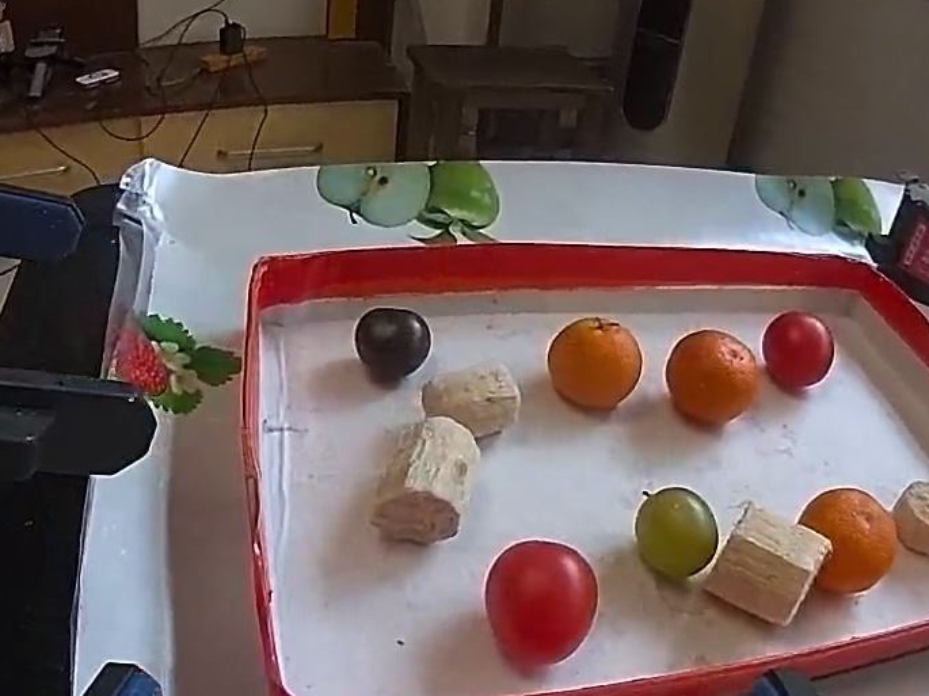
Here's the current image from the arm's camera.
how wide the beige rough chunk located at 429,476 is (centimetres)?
It measures about 2.6 cm.

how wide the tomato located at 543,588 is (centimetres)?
It measures about 3.0 cm.

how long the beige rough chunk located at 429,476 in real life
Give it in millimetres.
Looks like 39 mm.

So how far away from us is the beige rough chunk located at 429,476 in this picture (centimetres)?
The camera is 24.0 cm from the beige rough chunk located at 429,476.

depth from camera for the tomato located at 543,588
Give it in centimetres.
That's 21.6 cm.

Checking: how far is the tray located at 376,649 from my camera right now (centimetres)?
Around 22.8 cm.

